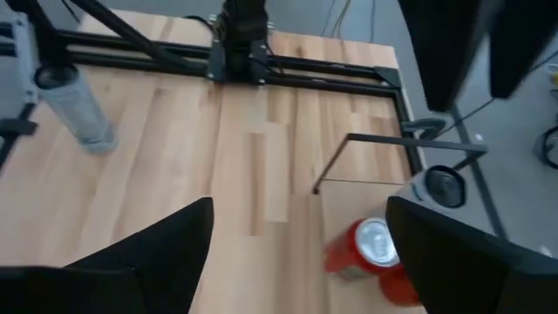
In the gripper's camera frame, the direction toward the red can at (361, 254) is down.
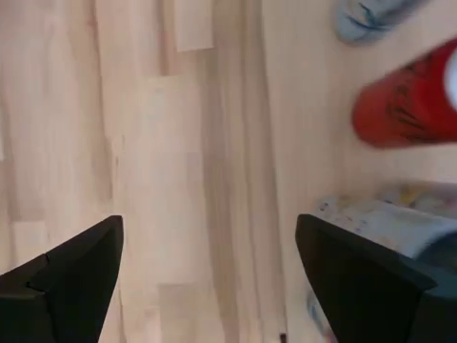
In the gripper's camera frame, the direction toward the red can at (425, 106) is up.
